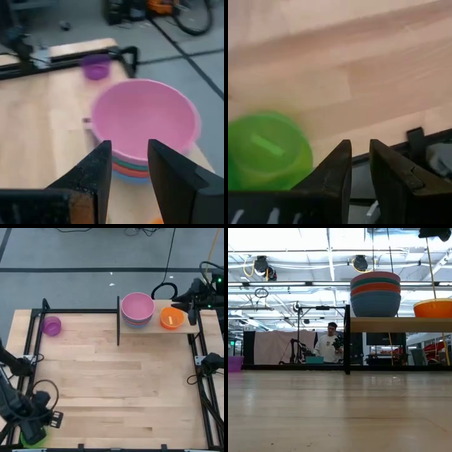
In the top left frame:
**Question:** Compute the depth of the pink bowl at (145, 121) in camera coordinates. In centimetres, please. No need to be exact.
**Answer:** 33 cm from the camera.

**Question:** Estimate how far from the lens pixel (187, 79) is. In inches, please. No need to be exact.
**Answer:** I'd say 82 in.

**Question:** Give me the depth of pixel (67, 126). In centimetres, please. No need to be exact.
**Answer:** It's roughly 60 cm from the lens.

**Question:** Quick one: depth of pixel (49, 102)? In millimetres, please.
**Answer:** Looks like 674 mm.

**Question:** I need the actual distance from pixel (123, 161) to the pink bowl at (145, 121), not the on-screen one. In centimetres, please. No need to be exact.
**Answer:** About 11 cm apart.

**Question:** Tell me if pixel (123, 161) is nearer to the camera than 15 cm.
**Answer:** No

